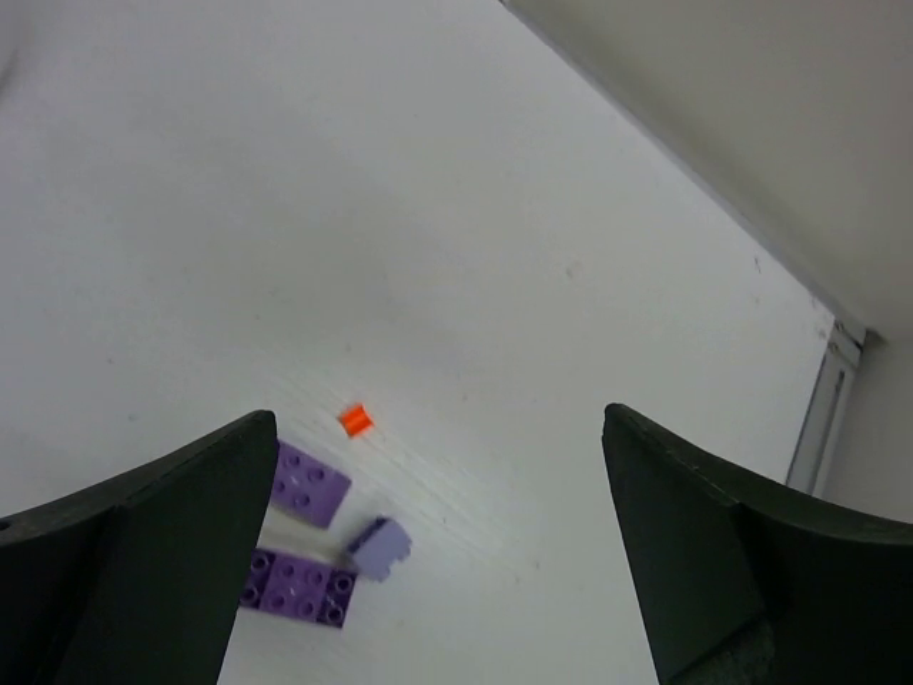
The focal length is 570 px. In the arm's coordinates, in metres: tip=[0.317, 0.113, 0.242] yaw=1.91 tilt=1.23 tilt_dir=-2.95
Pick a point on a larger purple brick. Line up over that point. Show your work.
Larger purple brick: at (308, 488)
Spot straight below the gripper: (319, 484)
Offset right in the image ≈ -0.006 m
Offset up in the image ≈ -0.002 m
Image right, in the arm's axes = (cos(yaw), sin(yaw)) = (cos(1.91), sin(1.91)) = (-0.333, 0.943)
Image up, in the arm's axes = (-sin(yaw), cos(yaw)) = (-0.943, -0.333)
Move = offset right × image right + offset up × image up = -0.006 × (-0.333, 0.943) + (-0.002) × (-0.943, -0.333) = (0.004, -0.005) m
Goal = tip + move = (0.317, 0.113) + (0.004, -0.005) = (0.321, 0.108) m
Length of the move = √(0.004² + (-0.005)²) = 0.006 m
Lined up before moving (within 0.02 m)? 0.006 < 0.02, so yes
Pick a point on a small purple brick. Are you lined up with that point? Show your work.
Small purple brick: at (385, 543)
Spot straight below the gripper: (319, 484)
Offset right in the image ≈ 0.037 m
Offset up in the image ≈ -0.032 m
Image right, in the arm's axes = (cos(yaw), sin(yaw)) = (cos(1.91), sin(1.91)) = (-0.333, 0.943)
Image up, in the arm's axes = (-sin(yaw), cos(yaw)) = (-0.943, -0.333)
Move = offset right × image right + offset up × image up = 0.037 × (-0.333, 0.943) + (-0.032) × (-0.943, -0.333) = (0.018, 0.046) m
Goal = tip + move = (0.317, 0.113) + (0.018, 0.046) = (0.335, 0.159) m
Length of the move = √(0.018² + 0.046²) = 0.049 m
Lined up (within 0.02 m)? 0.049 ≥ 0.02, so no
